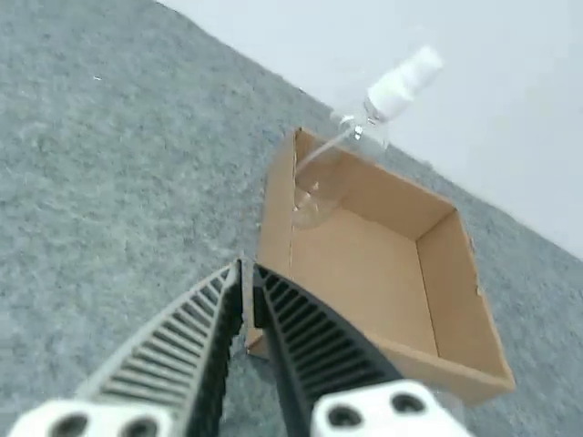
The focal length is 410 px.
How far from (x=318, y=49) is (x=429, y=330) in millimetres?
282

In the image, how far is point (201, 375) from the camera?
0.278 ft

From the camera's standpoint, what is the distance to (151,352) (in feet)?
0.289

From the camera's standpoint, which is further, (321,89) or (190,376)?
(321,89)

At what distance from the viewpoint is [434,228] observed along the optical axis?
37.5 centimetres

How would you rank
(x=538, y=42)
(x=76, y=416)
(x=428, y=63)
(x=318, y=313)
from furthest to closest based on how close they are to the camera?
1. (x=538, y=42)
2. (x=428, y=63)
3. (x=318, y=313)
4. (x=76, y=416)

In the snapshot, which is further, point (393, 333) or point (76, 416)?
point (393, 333)

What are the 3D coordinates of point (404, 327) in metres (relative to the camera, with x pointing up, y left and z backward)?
(-0.084, -0.090, -0.317)

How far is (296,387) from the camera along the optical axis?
0.084 metres

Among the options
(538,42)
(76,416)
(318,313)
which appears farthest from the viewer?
(538,42)

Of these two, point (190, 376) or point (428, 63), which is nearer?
point (190, 376)

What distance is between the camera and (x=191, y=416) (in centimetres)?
7.5

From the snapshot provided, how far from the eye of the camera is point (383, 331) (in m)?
0.303

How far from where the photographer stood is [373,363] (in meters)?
0.085

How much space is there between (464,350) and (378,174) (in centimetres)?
14.3

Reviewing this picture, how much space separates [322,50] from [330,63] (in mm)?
16

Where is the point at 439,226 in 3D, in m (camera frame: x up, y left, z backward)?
(-0.009, -0.137, -0.370)

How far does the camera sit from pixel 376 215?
37.0 cm

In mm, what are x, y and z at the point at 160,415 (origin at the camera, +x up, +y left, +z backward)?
(-33, 21, -69)

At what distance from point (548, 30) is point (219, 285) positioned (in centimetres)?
42.7

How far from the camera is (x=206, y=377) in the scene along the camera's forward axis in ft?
0.285

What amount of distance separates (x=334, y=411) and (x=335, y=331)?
2.6 cm

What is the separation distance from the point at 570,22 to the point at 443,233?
237 millimetres
